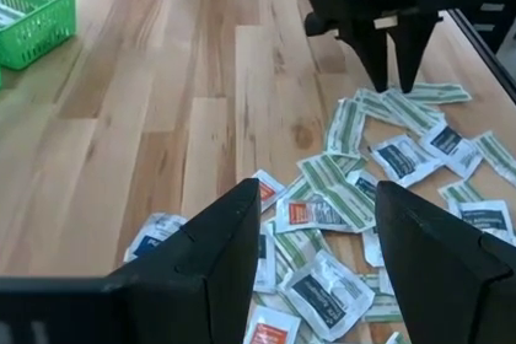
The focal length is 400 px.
- A laser rangefinder at the camera fires one pulse that strikes both the green-and-white strips and the packets located at [318, 277]. Does the reflection off the green-and-white strips come back later?
- yes
- Tallying items from right to left across the image, does the packets located at [318, 277] get tallied before the green-and-white strips?
- no
- If a text caption were centered exactly between the packets located at [318, 277] and the green-and-white strips, on which side of the caption would the packets located at [318, 277] be: right or left?
- left
- In a nearest-first ordering of the green-and-white strips and the packets located at [318, 277] by distance from the camera, would placing the packets located at [318, 277] first be correct or wrong?
- correct
- If the image is covered over from the bottom upward, is the packets located at [318, 277] hidden before the green-and-white strips?
- yes
